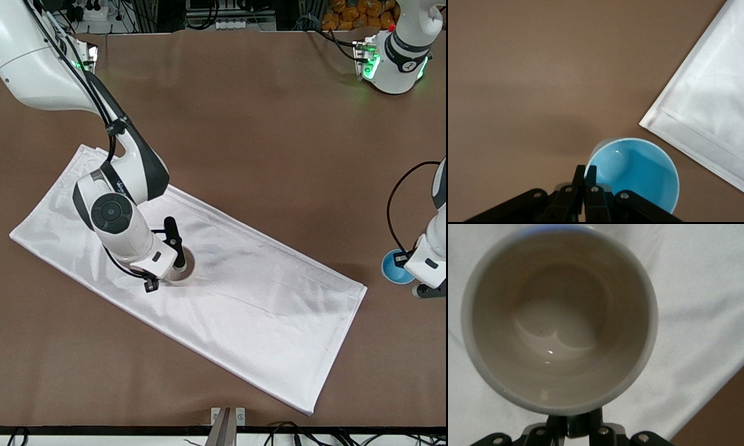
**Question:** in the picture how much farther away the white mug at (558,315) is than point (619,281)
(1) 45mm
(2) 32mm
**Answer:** (2) 32mm

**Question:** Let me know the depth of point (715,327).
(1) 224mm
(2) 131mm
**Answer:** (1) 224mm

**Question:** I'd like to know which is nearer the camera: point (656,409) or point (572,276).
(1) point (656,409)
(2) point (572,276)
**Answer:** (2) point (572,276)

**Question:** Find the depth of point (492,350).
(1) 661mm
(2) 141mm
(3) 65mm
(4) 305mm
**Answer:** (2) 141mm

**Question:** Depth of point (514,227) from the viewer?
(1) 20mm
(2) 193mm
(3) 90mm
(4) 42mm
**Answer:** (2) 193mm

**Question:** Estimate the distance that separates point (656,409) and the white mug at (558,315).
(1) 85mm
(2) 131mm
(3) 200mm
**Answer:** (2) 131mm

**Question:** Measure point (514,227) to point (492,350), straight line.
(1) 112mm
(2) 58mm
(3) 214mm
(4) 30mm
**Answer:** (1) 112mm

